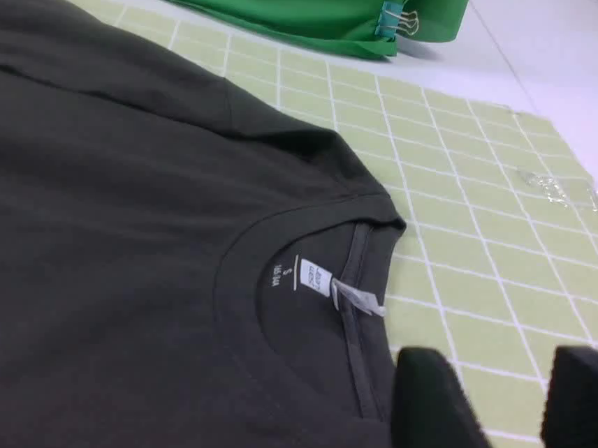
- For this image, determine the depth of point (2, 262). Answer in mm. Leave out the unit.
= 284
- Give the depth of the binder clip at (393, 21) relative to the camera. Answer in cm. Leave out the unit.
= 63.1
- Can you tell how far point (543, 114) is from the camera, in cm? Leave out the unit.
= 66.6
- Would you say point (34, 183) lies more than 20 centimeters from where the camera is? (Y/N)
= Y
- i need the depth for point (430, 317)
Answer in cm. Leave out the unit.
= 35.4
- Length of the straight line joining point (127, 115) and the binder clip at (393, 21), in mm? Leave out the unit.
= 327
